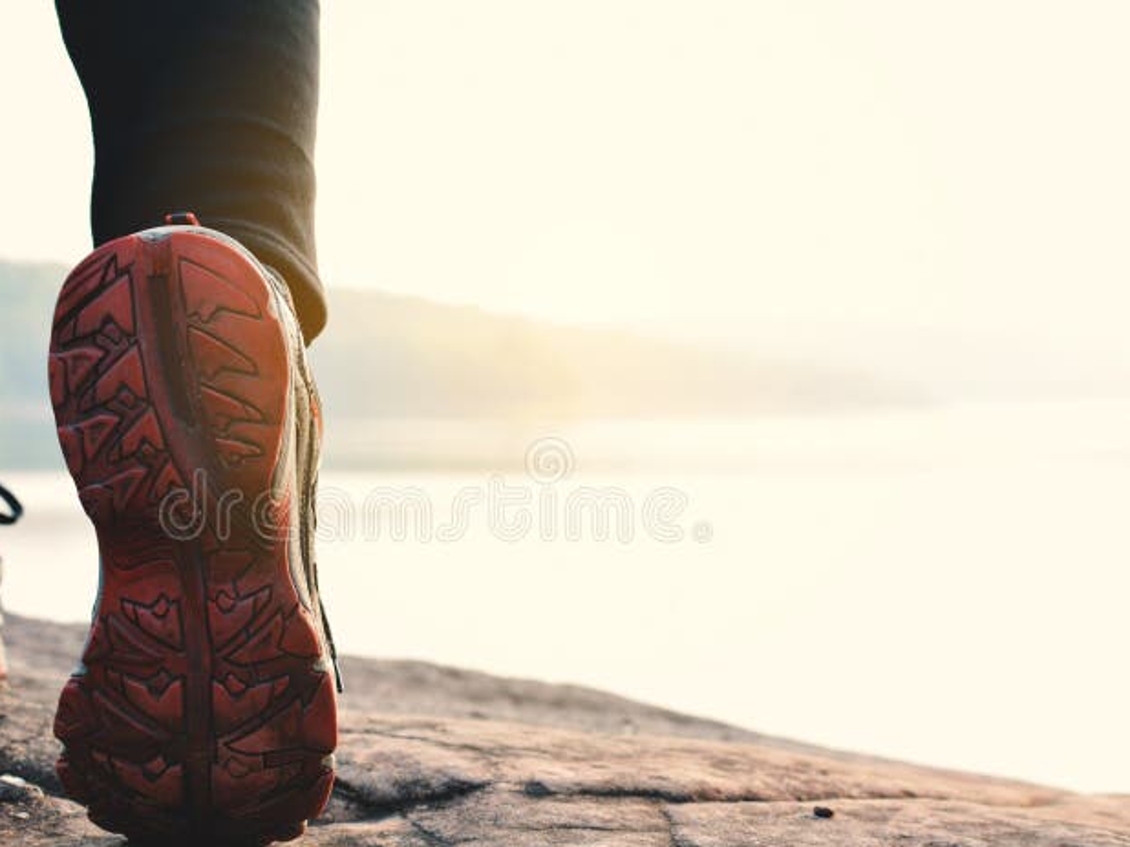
1. Could you tell me how long the red rubber outsole seen at x=187, y=591 is in the real world? Report lengths in cm.
My estimate is 22.5 centimeters.
2. Camera-to-red rubber outsole seen at x=187, y=591 range? Report lengths in cm.
Looks like 65.1 centimeters.
